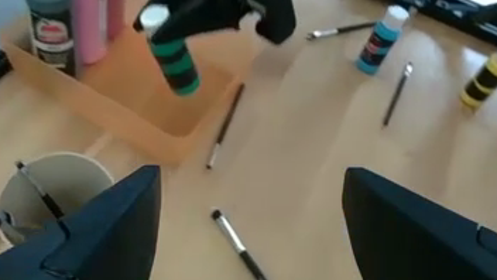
1. Is the claim 'the cup @ column 71, row 177 is not on the right side of the photo' correct?
a: no b: yes
b
2. Would a rule saying the gripper must be to the left of the cup @ column 71, row 177, in the camera's view, be satisfied?
a: no b: yes
a
